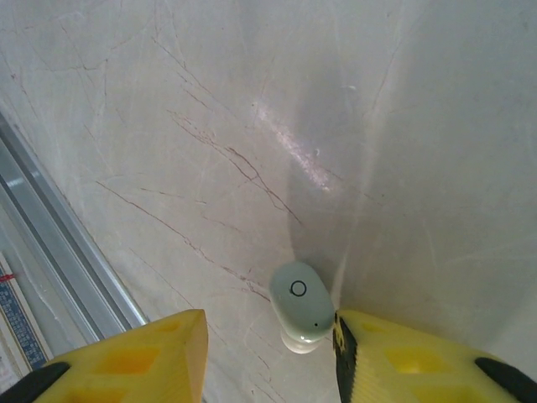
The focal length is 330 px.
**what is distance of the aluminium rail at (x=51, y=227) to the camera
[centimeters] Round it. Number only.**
18

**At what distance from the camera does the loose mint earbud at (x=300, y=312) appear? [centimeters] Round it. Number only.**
9

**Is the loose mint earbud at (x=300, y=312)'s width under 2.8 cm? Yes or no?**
Yes

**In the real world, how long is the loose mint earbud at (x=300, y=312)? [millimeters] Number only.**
26

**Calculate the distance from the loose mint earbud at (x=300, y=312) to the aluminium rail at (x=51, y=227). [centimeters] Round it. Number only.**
15

